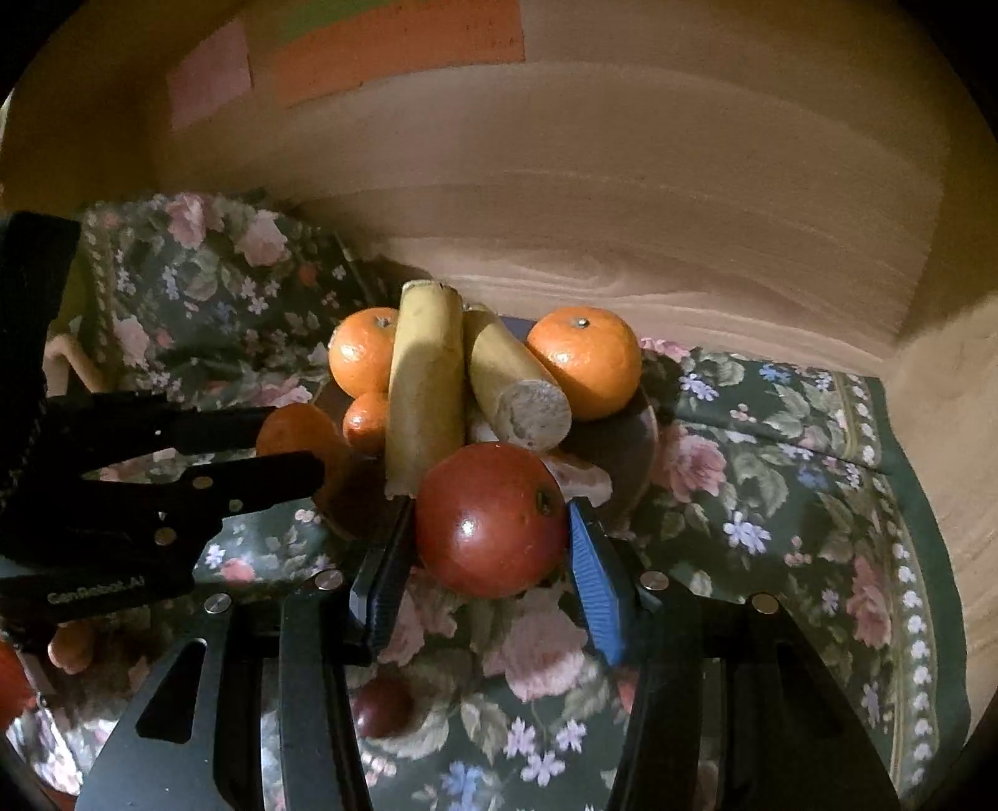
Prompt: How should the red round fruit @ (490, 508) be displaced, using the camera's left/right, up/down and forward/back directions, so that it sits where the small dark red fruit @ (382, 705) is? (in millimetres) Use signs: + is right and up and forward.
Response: -41, -87, 11

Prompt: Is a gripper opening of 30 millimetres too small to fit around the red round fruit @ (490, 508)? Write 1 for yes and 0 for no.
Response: 1

